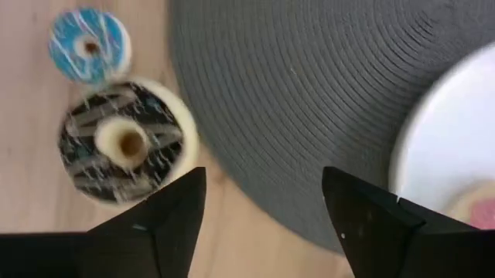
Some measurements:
### how much further does the gripper need to advance to be level with the white plate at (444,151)
Report lengths in centimeters. No need to be exact. Return JSON.
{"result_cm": 5}

### left or right of the gripper, the white plate? Return JSON.
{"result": "right"}

